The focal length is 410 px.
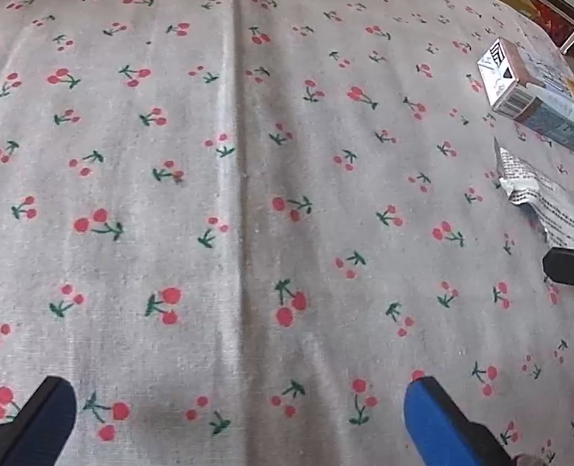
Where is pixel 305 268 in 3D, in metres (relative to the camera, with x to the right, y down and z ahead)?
(0.007, 0.014, 0.156)

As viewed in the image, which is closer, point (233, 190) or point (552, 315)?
point (233, 190)

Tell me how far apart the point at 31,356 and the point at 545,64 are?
13.76 inches

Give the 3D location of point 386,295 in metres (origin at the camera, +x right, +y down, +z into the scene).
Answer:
(0.041, 0.025, 0.162)

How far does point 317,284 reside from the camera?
15.5 cm

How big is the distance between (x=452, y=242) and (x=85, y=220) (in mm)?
162

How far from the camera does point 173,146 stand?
0.162 m

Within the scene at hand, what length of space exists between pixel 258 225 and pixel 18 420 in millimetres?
109

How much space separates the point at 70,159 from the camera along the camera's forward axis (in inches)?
5.83

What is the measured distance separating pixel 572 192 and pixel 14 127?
1.077 ft

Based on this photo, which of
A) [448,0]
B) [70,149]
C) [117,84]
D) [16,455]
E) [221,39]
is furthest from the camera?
[448,0]

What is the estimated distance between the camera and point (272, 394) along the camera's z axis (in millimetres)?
130

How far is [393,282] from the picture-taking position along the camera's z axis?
16.6 cm

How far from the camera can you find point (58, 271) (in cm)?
12.8

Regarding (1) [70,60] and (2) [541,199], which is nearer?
(1) [70,60]

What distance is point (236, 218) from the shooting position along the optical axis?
0.155 m

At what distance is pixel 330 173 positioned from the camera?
7.16 inches

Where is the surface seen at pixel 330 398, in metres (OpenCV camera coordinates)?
(0.017, 0.059, 0.137)

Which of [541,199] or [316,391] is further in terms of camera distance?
[541,199]

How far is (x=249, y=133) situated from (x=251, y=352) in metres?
0.095

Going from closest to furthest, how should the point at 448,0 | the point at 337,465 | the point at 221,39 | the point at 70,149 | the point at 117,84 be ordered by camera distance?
the point at 337,465, the point at 70,149, the point at 117,84, the point at 221,39, the point at 448,0

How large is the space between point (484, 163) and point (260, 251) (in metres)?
0.152

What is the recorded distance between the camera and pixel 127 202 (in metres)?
0.146
